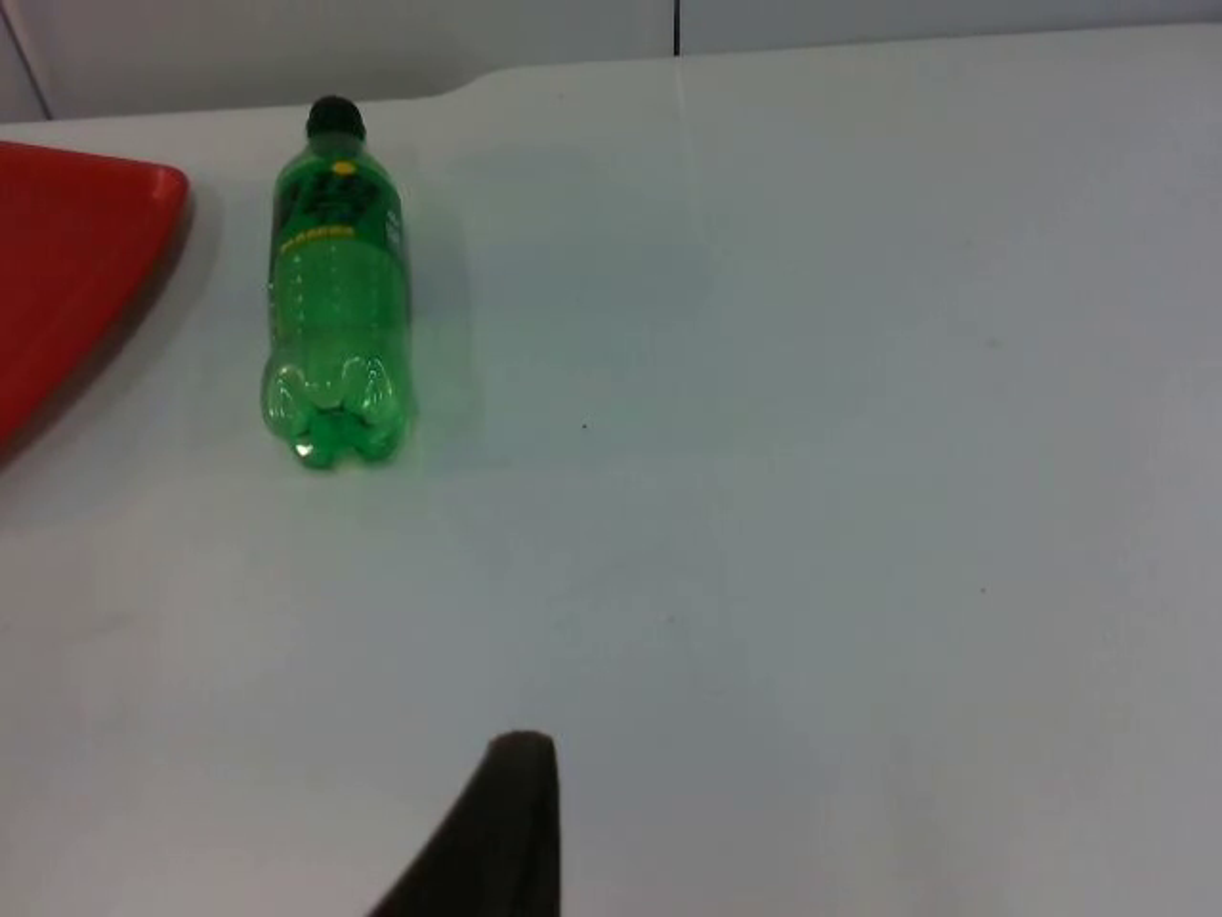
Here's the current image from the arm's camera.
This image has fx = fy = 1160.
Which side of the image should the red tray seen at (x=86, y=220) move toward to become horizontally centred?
Right.
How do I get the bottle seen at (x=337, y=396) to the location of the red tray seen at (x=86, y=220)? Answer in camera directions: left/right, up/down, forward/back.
Left: 7 inches, then up: 4 inches, then forward: 6 inches.
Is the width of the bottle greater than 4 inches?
No.
